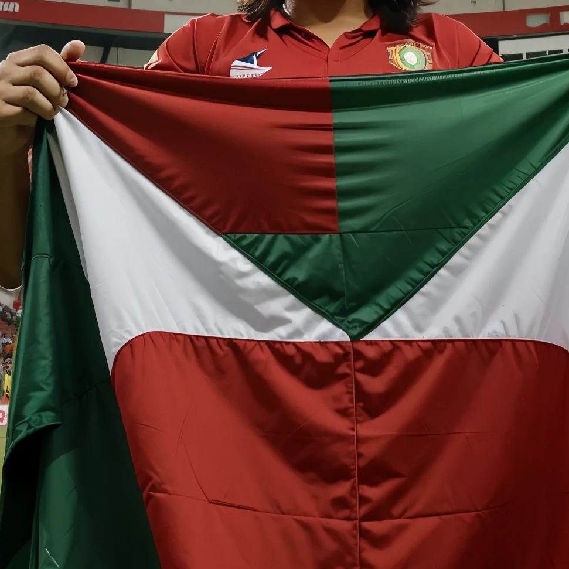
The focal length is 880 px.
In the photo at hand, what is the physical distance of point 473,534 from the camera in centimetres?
162

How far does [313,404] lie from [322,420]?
38 mm

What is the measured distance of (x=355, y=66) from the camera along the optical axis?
1.99 metres

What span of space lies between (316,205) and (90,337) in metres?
0.53

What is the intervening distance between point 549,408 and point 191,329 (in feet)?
2.34

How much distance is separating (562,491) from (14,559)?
3.46 ft

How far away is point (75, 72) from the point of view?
1.95 meters

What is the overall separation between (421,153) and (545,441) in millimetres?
621

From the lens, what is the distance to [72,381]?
5.83 feet

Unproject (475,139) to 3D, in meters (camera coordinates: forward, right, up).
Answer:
(1.85, 0.41, 0.31)

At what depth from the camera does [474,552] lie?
1.61m

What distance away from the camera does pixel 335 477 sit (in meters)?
1.62

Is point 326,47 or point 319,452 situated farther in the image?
point 326,47

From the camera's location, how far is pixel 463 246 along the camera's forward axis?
182cm

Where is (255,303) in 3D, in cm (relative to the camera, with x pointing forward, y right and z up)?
(179, -6, -4)

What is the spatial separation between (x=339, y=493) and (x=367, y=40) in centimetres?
104

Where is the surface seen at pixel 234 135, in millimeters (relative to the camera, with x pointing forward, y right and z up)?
(1843, -106, 312)

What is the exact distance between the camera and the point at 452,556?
5.25 ft

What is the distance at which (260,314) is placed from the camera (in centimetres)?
178
